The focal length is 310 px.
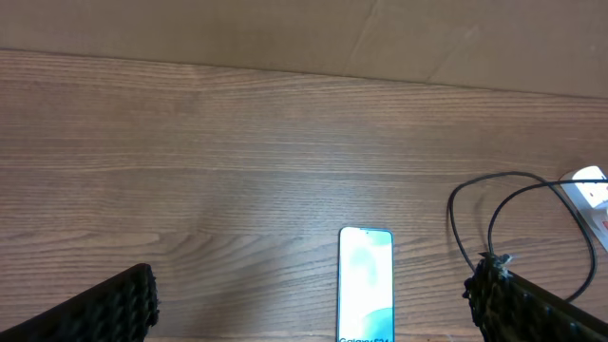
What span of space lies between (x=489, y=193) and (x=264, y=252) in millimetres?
360

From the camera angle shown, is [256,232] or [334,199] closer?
[256,232]

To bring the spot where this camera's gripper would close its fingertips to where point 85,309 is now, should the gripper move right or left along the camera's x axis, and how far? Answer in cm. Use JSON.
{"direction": "left", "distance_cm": 4.5}

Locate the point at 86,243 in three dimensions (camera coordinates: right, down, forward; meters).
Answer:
(-0.273, 0.090, 0.384)

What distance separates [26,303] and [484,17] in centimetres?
65.5

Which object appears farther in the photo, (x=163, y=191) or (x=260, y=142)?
(x=260, y=142)

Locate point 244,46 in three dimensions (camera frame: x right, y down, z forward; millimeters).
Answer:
(-85, -177, 434)

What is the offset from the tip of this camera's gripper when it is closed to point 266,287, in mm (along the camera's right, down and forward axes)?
(-49, 117, 306)

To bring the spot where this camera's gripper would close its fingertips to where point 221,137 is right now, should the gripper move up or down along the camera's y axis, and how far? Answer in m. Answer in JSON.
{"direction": "up", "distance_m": 0.083}

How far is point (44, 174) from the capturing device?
39.8cm

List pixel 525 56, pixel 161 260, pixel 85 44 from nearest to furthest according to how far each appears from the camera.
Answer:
pixel 161 260, pixel 85 44, pixel 525 56

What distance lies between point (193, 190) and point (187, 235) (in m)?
0.060

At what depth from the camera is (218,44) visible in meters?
0.430

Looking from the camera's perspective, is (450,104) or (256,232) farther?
(450,104)

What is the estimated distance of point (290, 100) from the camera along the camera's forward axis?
0.477m

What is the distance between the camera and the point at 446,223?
460 millimetres

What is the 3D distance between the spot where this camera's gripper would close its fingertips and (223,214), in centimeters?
34.1

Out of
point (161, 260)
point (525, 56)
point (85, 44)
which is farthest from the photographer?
point (525, 56)

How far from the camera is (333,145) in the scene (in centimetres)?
46.8

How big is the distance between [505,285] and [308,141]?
394 millimetres

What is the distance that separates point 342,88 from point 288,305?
0.332 metres

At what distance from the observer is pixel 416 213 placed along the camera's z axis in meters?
0.458

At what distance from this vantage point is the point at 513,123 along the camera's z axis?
52.6cm

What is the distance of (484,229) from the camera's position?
1.531 feet

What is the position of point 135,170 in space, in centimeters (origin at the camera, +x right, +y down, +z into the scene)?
(-22.9, -0.1, 41.6)

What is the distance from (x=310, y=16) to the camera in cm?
38.5

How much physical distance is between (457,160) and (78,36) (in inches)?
22.87
